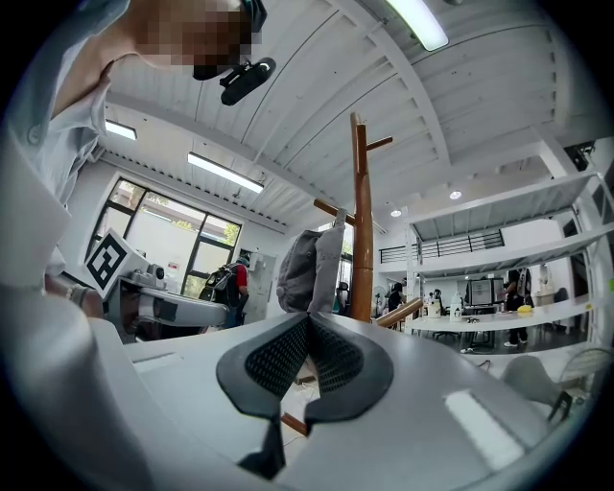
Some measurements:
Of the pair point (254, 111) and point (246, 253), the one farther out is point (246, 253).
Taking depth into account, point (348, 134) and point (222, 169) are 1.73m apart.
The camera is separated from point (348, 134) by 1.43m.
